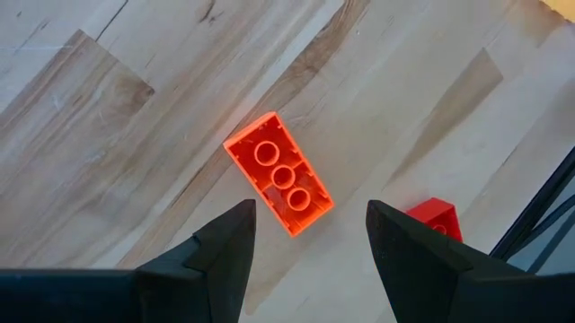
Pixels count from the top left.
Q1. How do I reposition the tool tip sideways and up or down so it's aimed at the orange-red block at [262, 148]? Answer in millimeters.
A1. left: 24, up: 10

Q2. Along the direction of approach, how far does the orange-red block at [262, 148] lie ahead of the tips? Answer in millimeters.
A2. 52

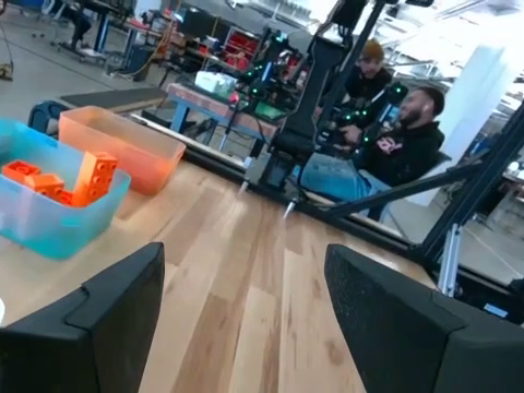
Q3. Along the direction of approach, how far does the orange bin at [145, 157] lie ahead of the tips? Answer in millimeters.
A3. 418

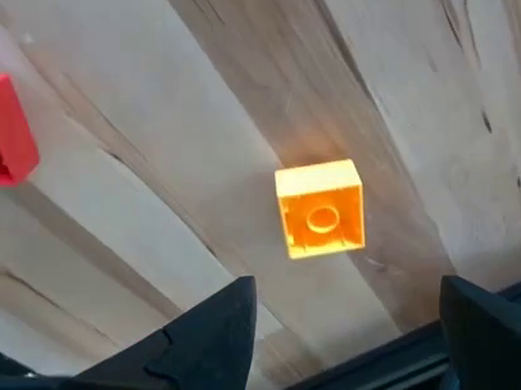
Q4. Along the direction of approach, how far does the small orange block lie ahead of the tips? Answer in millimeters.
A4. 54

